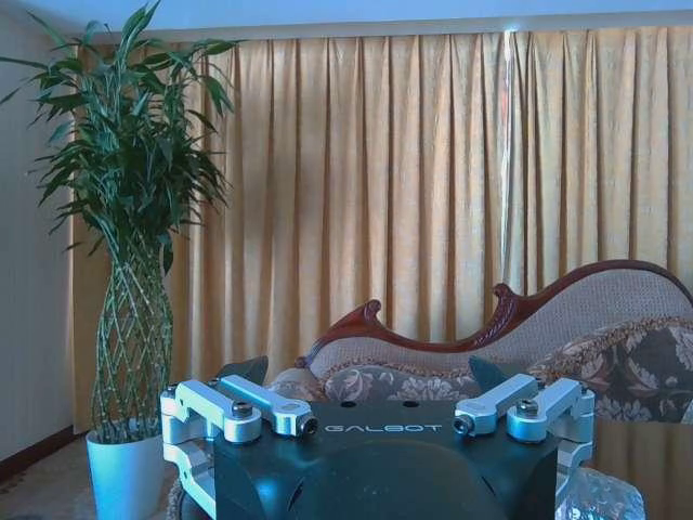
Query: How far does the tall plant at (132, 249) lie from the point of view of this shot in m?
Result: Around 1.8 m
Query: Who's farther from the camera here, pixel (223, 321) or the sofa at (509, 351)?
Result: Pixel (223, 321)
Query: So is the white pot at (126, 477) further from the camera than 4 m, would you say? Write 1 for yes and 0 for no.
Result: 0
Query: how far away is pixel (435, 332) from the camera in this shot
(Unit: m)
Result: Around 2.4 m
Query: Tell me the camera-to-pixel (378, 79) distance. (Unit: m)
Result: Around 2.4 m
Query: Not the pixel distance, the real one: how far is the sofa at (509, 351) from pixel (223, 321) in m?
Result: Around 1.6 m
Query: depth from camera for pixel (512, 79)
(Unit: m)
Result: Around 2.4 m
